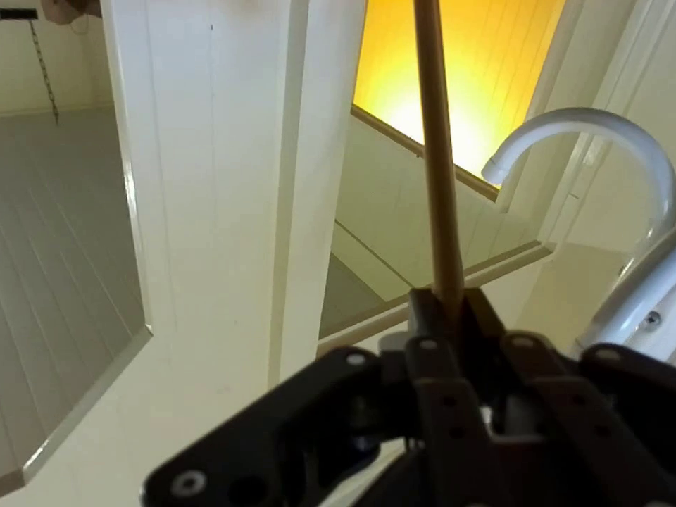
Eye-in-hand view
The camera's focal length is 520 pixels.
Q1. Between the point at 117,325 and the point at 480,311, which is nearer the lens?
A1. point at 480,311

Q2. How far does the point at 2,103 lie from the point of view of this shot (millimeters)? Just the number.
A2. 3230

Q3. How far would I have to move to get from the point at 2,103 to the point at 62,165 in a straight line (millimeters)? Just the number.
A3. 843

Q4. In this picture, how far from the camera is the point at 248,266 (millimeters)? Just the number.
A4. 770

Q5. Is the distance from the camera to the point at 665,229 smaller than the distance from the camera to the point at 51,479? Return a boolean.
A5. True

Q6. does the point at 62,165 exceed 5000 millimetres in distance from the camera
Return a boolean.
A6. False

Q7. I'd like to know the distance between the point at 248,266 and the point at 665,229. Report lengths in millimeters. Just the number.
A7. 561

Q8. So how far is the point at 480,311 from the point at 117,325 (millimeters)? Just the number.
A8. 1916

